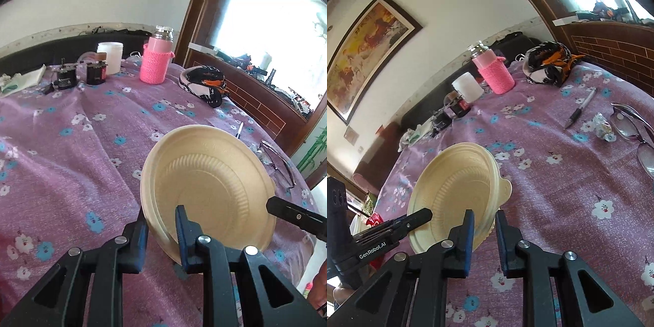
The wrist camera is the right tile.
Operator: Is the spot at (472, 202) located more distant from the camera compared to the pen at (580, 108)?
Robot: No
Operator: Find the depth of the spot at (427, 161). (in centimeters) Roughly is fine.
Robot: 44 cm
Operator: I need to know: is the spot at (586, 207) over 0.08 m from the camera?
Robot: Yes
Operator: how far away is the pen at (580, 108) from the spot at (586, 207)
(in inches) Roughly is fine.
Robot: 7 in
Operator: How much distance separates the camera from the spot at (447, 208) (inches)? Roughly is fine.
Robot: 8 in
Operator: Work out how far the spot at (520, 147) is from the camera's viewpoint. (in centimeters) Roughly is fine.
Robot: 25 cm
